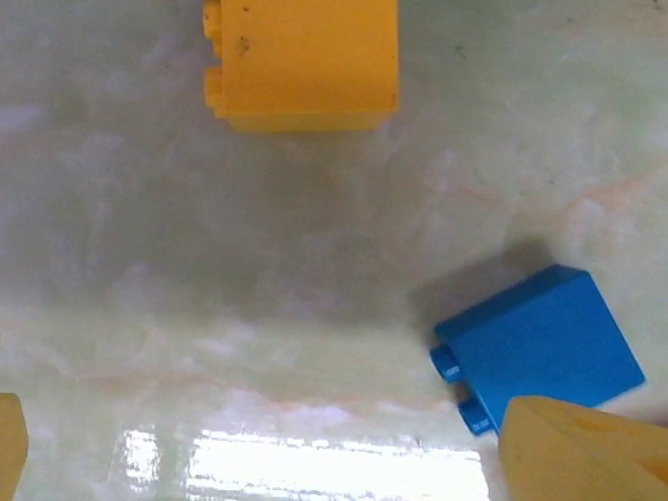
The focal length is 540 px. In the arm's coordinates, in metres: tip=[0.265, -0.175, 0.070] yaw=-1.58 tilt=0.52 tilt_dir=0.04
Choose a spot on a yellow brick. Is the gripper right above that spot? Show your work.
Yellow brick: pixel (305, 37)
Where the gripper would land: (268, 330)
Gap right in the image: about 0.008 m
Gap up in the image: about 0.070 m
Image right, in the arm's axes = (cos(yaw), sin(yaw)) = (cos(-1.58), sin(-1.58)) = (-0.009, -1.000)
Image up, in the arm's axes = (-sin(yaw), cos(yaw)) = (1.000, -0.009)
Move = gap right * image right + gap up * image up = 0.008 * (-0.009, -1.000) + 0.070 * (1.000, -0.009) = (0.070, -0.009) m
Goal = tip + move = (0.265, -0.175) + (0.070, -0.009) = (0.335, -0.184) m
Length of the move = sqrt(0.070^2 + (-0.009)^2) = 0.071 m
Lined up (within 0.02 m)? 0.071 >= 0.02, so no
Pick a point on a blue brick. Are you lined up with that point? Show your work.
Blue brick: pixel (546, 337)
Where the gripper would land: (268, 330)
Gap right in the image: about 0.069 m
Gap up in the image: about 0.003 m
Image right, in the arm's axes = (cos(yaw), sin(yaw)) = (cos(-1.58), sin(-1.58)) = (-0.009, -1.000)
Image up, in the arm's axes = (-sin(yaw), cos(yaw)) = (1.000, -0.009)
Move = gap right * image right + gap up * image up = 0.069 * (-0.009, -1.000) + 0.003 * (1.000, -0.009) = (0.002, -0.069) m
Goal = tip + move = (0.265, -0.175) + (0.002, -0.069) = (0.267, -0.244) m
Length of the move = sqrt(0.002^2 + (-0.069)^2) = 0.069 m
Lined up (within 0.02 m)? 0.069 >= 0.02, so no
